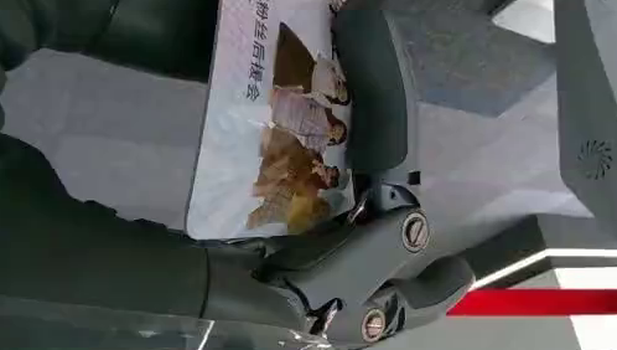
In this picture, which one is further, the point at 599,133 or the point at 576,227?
the point at 576,227

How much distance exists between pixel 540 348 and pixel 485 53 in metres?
2.052

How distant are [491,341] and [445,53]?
7.604ft

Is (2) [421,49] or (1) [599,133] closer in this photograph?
(1) [599,133]

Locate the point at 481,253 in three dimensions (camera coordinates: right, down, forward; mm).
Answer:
(1117, 507, 3382)

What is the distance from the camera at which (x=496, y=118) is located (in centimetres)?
192.8

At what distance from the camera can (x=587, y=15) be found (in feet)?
3.783

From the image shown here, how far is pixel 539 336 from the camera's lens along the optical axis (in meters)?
2.940

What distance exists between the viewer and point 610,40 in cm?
117.0

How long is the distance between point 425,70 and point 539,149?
91.6 centimetres

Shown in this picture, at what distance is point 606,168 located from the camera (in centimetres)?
108.5

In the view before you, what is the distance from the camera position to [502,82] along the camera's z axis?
1.708 meters

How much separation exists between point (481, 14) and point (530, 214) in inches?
76.59

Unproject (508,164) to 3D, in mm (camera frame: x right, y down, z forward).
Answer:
(907, -46, 2334)

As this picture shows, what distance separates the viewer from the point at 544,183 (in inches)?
102.45

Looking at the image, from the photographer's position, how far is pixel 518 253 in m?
3.103

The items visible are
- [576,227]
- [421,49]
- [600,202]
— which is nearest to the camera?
[600,202]
